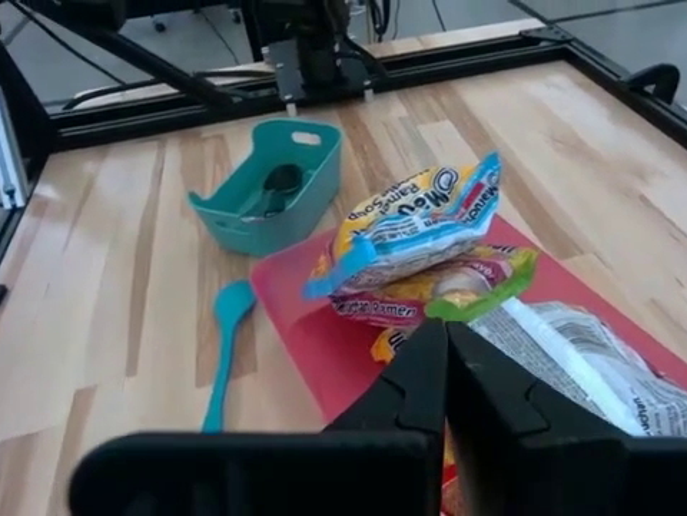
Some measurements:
> When the snack packet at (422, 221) is moved to the teal basket at (292, 142), does it go right or left in the photo?
left
> Would carrying the snack packet to the teal basket at (292, 142) move it farther from the camera or closer to the camera?
farther
> vertically in the picture, does the teal basket at (292, 142) go down or up to reach the pink tray at (327, 343)?
down
> Toward the teal basket at (292, 142), does the snack packet need to move up or down in the image?
up
